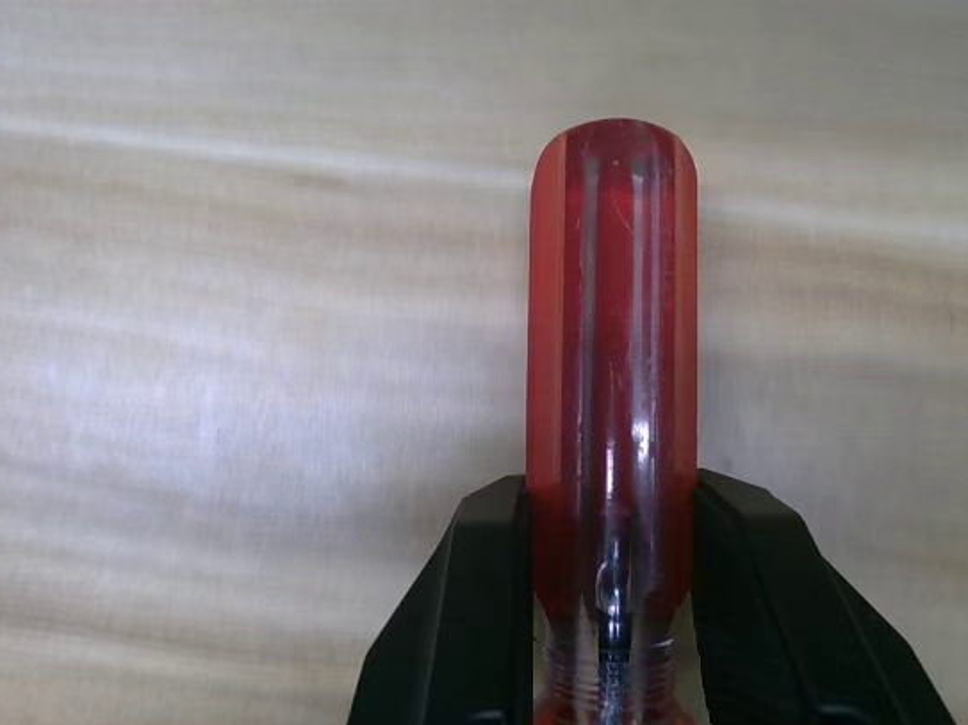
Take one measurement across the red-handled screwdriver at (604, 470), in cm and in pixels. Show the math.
Actual span ≈ 2.2 cm
Edges: (527, 469), (696, 472)
Span in the image = √((696 − 527)² + (472 − 469)²) = 169 px
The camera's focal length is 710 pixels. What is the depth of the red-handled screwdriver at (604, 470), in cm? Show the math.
Depth = focal length × actual span / span in the image = 710 × 2.2 / 169 = 9.2 cm
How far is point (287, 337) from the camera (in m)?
0.114
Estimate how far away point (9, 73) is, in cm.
12.0
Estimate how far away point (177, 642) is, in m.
0.108
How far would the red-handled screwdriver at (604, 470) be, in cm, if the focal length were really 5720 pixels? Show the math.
Depth = focal length × actual span / span in the image = 5720 × 2.2 / 169 = 74.5 cm
